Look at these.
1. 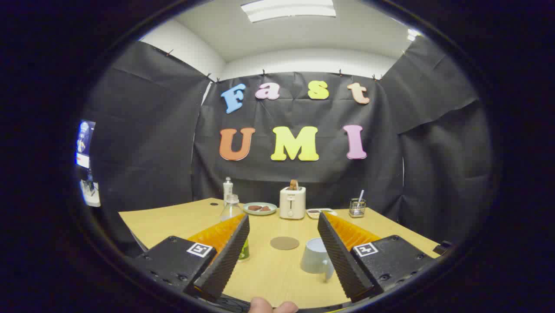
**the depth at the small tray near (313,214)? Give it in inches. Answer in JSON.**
{"value_in": 26.5}

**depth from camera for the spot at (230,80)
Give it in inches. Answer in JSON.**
{"value_in": 51.7}

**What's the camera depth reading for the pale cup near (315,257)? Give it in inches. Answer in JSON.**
{"value_in": 7.8}

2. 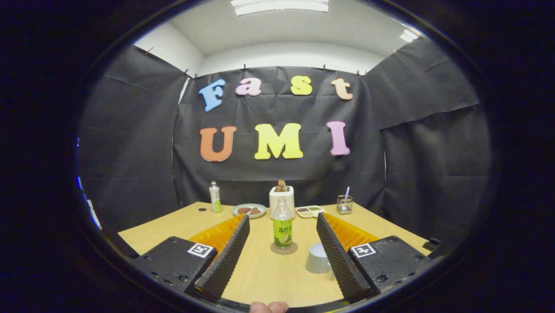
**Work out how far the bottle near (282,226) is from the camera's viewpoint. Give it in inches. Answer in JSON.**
{"value_in": 14.8}

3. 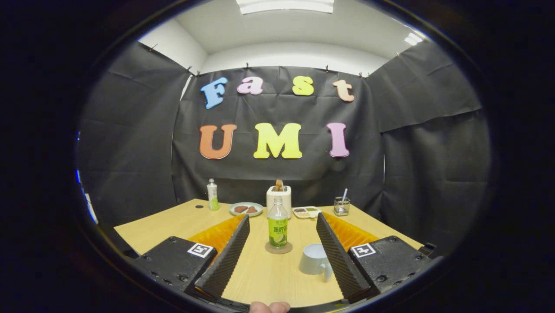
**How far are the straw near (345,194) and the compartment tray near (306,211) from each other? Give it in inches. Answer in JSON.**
{"value_in": 9.9}

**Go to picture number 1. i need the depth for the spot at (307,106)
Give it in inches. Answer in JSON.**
{"value_in": 41.9}

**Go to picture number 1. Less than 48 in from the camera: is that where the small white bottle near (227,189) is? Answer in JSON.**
{"value": true}

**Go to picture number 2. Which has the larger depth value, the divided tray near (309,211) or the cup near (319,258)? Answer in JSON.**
{"value": "divided tray"}

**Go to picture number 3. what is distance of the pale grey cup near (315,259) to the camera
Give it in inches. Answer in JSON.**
{"value_in": 8.8}

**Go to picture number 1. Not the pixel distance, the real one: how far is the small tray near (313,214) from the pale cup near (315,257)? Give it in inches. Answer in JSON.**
{"value_in": 19.9}

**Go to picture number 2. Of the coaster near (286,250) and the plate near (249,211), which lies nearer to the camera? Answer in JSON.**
{"value": "coaster"}

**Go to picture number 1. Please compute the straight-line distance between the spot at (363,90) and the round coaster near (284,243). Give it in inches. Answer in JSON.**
{"value_in": 57.5}

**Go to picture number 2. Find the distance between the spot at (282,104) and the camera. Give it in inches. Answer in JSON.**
{"value_in": 41.1}

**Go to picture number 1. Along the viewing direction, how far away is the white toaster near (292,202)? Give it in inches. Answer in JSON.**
{"value_in": 25.6}

